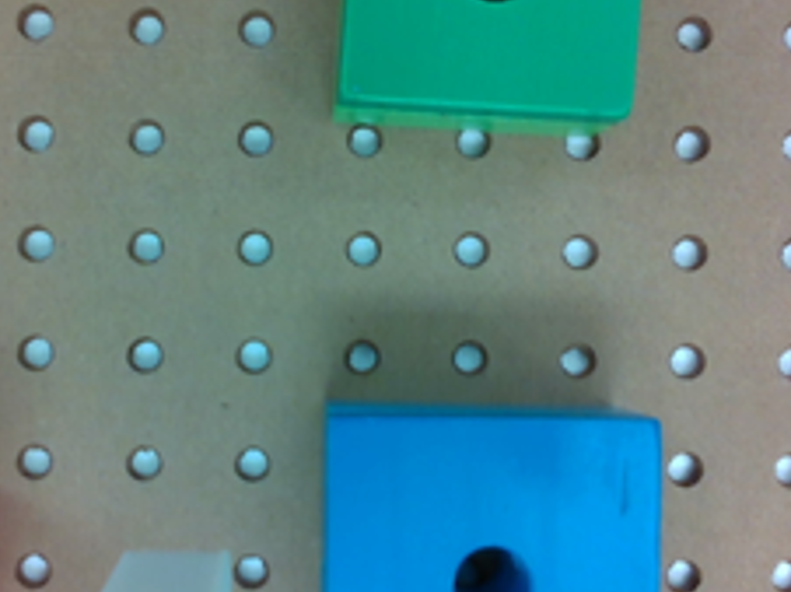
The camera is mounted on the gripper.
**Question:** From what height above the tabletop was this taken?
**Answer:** It's 25.0 cm up.

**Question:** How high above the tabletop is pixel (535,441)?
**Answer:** Its height is 3.1 cm.

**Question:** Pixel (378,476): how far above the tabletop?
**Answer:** Its height is 3.2 cm.

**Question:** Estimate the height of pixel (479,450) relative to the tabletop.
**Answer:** Its height is 3.2 cm.

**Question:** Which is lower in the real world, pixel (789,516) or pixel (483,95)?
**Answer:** Pixel (789,516) is lower.

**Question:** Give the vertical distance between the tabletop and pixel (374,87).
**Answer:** It's 3.1 cm up.

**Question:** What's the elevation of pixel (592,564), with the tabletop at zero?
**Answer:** It's 3.1 cm up.

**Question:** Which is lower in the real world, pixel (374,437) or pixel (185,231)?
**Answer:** Pixel (185,231) is lower.

